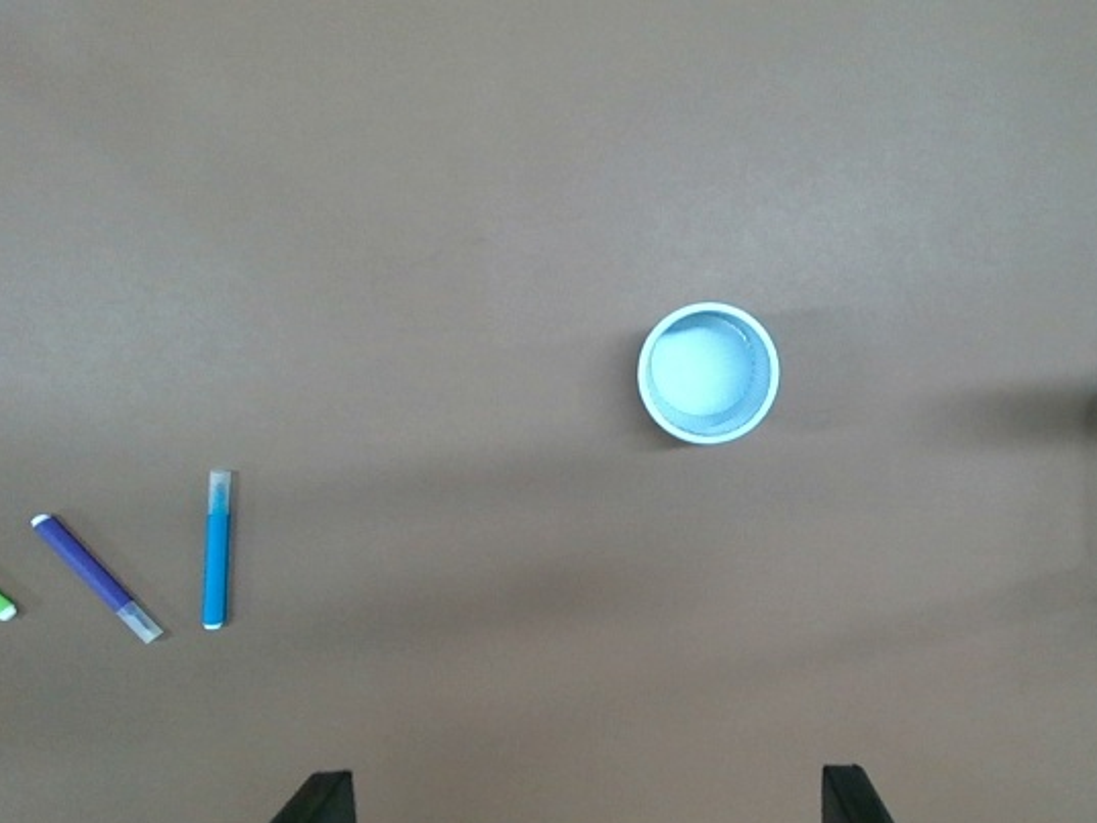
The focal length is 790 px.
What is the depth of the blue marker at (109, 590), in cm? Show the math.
True size ≈ 13.3 cm
Endpoints: (37, 515), (156, 639)
Size in the image = √((156 - 37)² + (639 - 515)²) = 172 px
Depth = focal length × true size / size in the image = 790 × 13.3 / 172 = 61.1 cm
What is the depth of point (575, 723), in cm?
66.1
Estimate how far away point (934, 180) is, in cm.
57.2
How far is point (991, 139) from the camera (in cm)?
56.5
